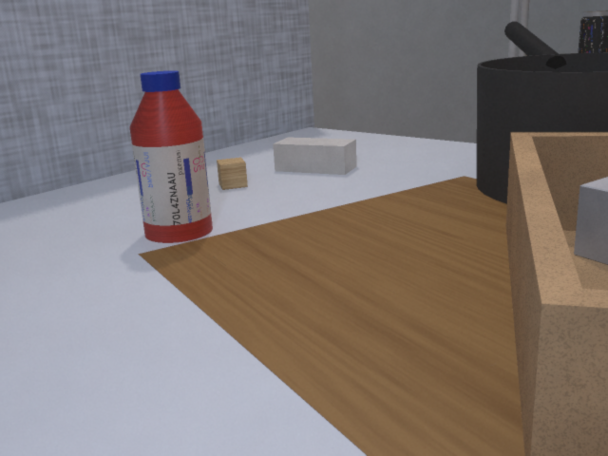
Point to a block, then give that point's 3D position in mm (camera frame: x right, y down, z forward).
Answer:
(315, 155), at (13, -80, 696)

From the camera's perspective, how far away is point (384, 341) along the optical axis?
0.34 metres

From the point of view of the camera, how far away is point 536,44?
0.70 metres

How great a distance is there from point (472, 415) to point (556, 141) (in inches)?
10.21

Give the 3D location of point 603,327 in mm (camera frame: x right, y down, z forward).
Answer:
(96, 32, 202)

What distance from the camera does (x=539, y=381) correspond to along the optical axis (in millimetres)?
214

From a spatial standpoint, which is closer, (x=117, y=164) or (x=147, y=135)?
(x=147, y=135)

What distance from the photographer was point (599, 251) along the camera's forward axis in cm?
41.3

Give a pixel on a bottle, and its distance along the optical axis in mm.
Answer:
[170, 162], 487 mm

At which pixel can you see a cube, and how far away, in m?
(232, 173), 0.653 m

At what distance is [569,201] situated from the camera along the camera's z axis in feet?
1.54

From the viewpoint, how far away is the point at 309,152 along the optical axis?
0.70 meters

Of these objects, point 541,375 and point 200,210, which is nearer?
point 541,375

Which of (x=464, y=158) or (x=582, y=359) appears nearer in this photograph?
(x=582, y=359)

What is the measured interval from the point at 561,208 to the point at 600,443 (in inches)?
11.28

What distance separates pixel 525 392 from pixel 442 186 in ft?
1.27

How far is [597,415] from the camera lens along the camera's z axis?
212 millimetres

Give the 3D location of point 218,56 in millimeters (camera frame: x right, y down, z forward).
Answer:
(-113, -227, 834)

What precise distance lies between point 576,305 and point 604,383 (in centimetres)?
2.9

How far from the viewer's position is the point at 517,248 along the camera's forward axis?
345mm
